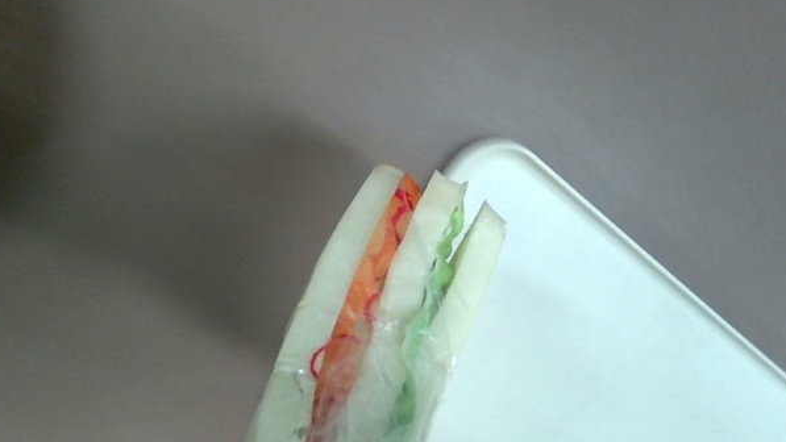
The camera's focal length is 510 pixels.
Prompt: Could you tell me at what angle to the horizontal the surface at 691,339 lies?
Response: About 1 degree.

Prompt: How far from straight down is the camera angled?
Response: About 10 degrees.

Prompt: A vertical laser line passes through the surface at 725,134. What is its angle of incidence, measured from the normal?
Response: About 0 degrees.

